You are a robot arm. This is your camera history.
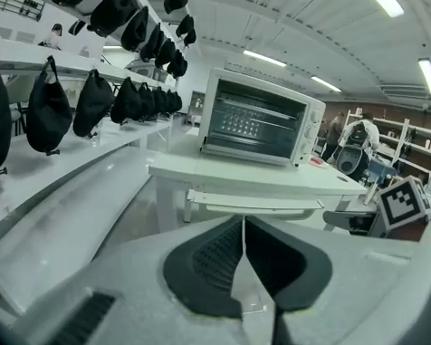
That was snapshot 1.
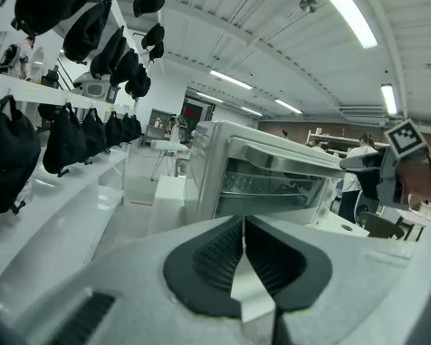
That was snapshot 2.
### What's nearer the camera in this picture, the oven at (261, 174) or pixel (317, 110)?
Looks like the oven at (261, 174).

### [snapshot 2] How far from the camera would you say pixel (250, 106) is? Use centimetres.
443.5 cm, roughly.

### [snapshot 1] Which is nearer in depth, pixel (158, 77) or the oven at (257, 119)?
The oven at (257, 119) is closer.

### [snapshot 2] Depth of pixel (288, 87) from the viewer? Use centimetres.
The camera is 303.6 cm from pixel (288, 87).

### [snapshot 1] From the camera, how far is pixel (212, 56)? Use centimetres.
Around 344.6 cm.

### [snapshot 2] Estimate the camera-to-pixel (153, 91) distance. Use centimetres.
365.7 cm, roughly.

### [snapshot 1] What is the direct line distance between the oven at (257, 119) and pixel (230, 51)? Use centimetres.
approx 420.6 cm

